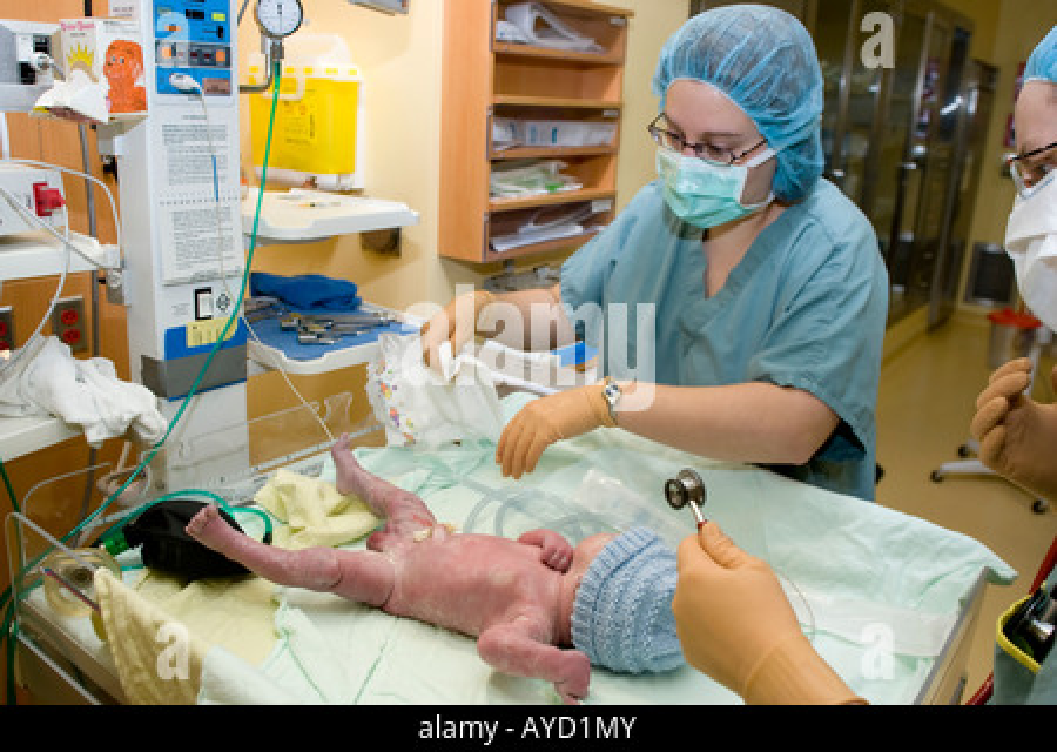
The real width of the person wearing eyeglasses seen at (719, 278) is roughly 0.4 m.
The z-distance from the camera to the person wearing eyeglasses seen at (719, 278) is 1.3 m.
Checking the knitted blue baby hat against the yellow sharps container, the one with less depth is the knitted blue baby hat.
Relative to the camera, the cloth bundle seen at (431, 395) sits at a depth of 1.4 m.
